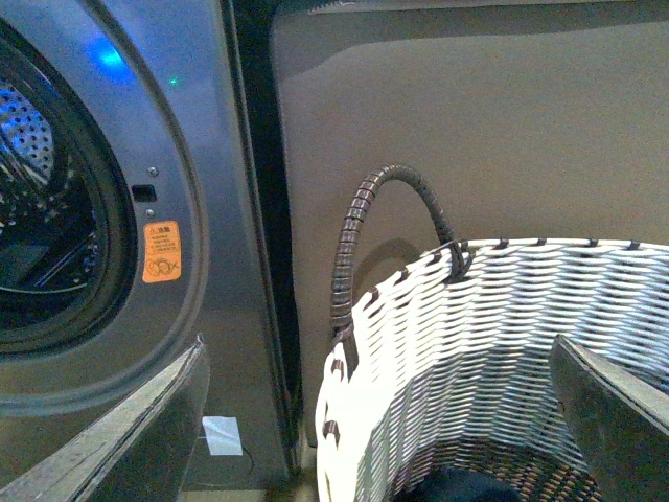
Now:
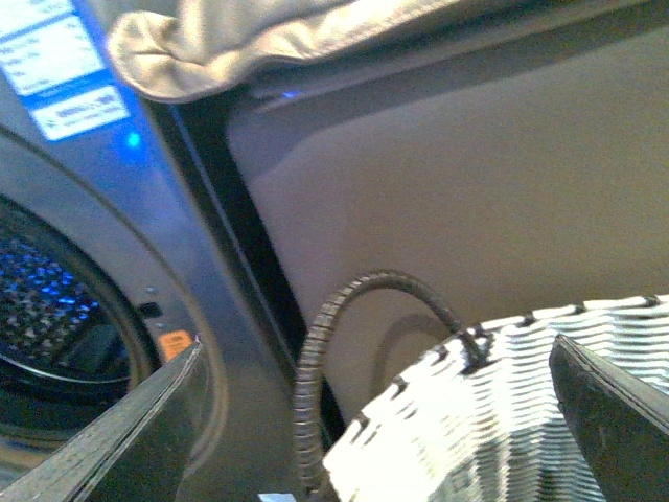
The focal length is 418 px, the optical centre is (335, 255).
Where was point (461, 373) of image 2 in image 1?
[444, 282]
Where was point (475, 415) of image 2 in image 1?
[443, 328]
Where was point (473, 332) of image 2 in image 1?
[460, 245]
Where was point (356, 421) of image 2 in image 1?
[369, 293]
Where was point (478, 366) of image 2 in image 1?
[457, 279]
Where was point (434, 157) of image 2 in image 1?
[452, 91]
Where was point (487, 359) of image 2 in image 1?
[465, 274]
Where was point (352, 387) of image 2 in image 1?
[322, 310]
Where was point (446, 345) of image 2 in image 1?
[441, 250]
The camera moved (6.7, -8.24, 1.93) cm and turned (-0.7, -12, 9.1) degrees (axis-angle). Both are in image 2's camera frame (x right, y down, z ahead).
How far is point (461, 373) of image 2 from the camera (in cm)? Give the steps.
Same point in image 1: (444, 282)
Lens distortion: small
Without the rotation = (444, 282) rotated by (0.7, 12, -9.1) degrees = (547, 253)
Parallax in y = 253 - 373 = -120 px
Pixels from centre = 253 - 255 = -2 px
Depth = (focal length * move down - pixels from centre * move ahead) / parallax = (418 * (-8.24) - (-2) * 1.93) / (-120) = (-3444.32 - (-3.86)) / (-120) = -3440.46 / (-120) = 28.7 cm
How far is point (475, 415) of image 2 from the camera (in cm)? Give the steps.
Same point in image 1: (443, 328)
Lens distortion: small
Without the rotation = (443, 328) rotated by (0.7, 12, -9.1) degrees = (554, 302)
Parallax in y = 302 - 415 = -113 px
Pixels from centre = 302 - 255 = 47 px
Depth = (focal length * move down - pixels from centre * move ahead) / parallax = (418 * (-8.24) - 47 * 1.93) / (-113) = (-3444.32 - 90.71) / (-113) = -3535.03 / (-113) = 31.3 cm
